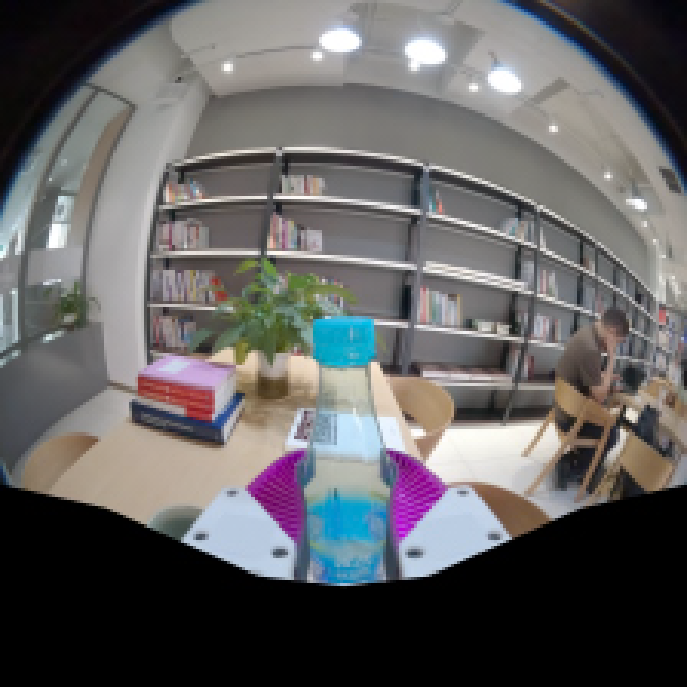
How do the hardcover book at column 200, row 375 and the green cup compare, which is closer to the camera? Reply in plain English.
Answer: Of the hardcover book at column 200, row 375 and the green cup, the shallower in depth is the green cup.
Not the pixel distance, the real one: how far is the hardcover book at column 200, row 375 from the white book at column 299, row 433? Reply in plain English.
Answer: The 3D distance between the hardcover book at column 200, row 375 and the white book at column 299, row 433 comes to 9.4 inches.
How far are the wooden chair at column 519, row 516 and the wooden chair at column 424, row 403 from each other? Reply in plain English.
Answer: The direct distance between the wooden chair at column 519, row 516 and the wooden chair at column 424, row 403 works out to 25.6 inches.
